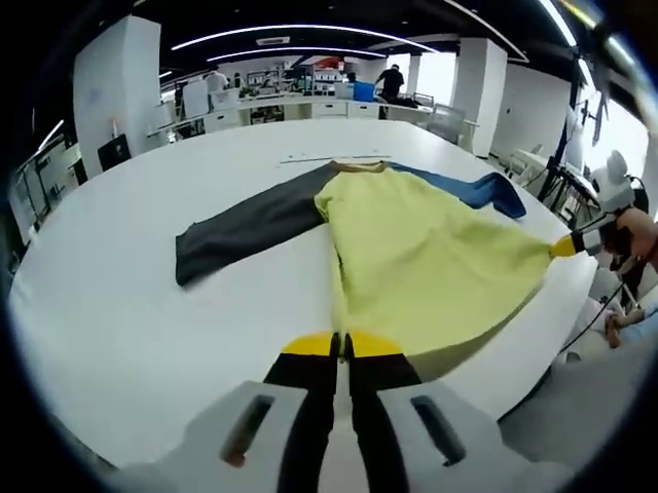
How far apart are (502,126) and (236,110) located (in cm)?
536.0

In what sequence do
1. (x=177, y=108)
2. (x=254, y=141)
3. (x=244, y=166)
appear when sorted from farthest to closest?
(x=177, y=108) → (x=254, y=141) → (x=244, y=166)

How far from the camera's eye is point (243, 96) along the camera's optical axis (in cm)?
389.4

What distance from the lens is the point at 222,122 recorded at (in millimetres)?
1735

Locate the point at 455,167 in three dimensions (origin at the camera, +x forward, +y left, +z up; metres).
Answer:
(0.547, -0.346, 0.216)

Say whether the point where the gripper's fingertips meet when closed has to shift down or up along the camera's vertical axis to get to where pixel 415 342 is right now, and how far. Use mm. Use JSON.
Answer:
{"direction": "down", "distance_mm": 34}

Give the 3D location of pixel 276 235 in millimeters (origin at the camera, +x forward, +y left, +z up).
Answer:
(274, 81, 7)

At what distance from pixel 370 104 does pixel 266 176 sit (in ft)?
7.67

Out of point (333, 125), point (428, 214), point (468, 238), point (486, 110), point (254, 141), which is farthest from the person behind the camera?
point (486, 110)

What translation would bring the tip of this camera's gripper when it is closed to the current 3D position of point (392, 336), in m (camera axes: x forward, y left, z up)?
(0.040, -0.047, -0.028)

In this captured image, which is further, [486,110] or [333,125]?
[486,110]

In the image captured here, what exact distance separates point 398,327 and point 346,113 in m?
2.51

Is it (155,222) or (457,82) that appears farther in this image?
(457,82)

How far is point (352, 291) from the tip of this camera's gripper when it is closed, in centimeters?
7.4

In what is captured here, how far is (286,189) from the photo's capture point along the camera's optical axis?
0.37 meters

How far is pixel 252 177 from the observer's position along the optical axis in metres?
0.41

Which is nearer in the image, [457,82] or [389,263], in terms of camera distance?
[389,263]

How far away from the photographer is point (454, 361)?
0.490 ft

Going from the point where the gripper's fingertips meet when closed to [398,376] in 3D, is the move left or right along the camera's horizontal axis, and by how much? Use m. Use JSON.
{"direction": "right", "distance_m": 0.026}

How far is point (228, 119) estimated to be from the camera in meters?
1.75

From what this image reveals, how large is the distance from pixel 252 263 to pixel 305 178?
22.6cm

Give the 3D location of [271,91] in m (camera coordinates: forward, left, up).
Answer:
(4.339, 1.682, 3.769)

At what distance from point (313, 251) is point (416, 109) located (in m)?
2.94

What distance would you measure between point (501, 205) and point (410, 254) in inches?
13.19

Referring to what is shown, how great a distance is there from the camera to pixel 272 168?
17.70 inches

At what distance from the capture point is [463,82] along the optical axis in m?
3.09

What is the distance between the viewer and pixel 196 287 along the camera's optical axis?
206 mm
